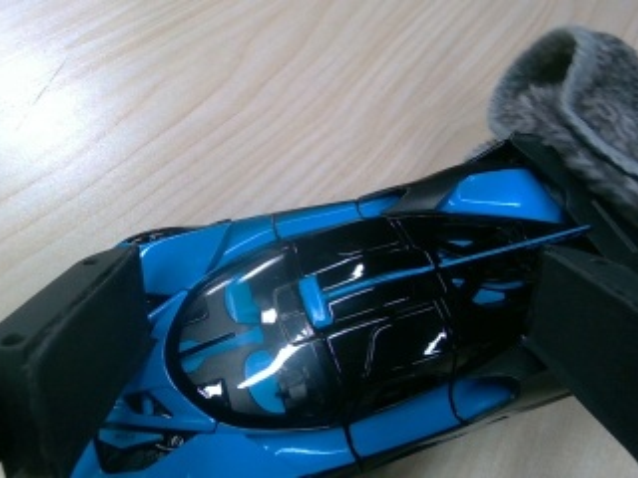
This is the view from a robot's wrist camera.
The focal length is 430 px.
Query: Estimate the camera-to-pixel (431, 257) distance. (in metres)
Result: About 0.102 meters
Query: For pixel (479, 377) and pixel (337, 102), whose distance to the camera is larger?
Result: Pixel (337, 102)
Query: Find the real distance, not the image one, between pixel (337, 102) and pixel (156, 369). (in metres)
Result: About 0.137 meters
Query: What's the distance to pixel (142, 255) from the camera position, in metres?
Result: About 0.097 meters
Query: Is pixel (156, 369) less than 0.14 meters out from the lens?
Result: Yes
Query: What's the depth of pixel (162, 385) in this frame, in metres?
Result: About 0.081 meters
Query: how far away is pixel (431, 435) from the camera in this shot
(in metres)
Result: About 0.093 meters
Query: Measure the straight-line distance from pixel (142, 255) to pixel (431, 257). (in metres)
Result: About 0.067 meters
